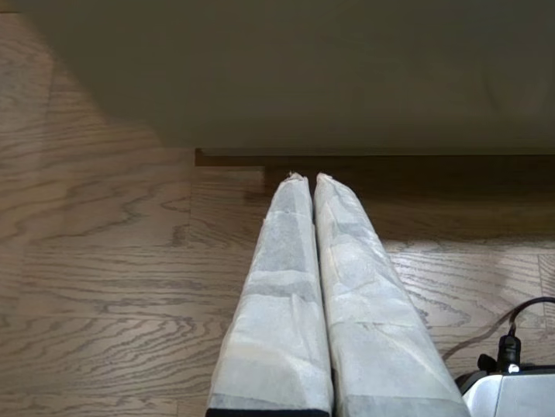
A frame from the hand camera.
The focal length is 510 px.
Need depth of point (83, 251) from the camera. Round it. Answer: 92 cm
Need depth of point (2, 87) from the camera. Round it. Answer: 103 cm
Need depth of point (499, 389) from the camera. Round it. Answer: 60 cm
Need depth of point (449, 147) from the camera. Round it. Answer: 85 cm
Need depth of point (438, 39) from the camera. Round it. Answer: 57 cm
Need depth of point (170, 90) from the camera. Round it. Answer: 68 cm
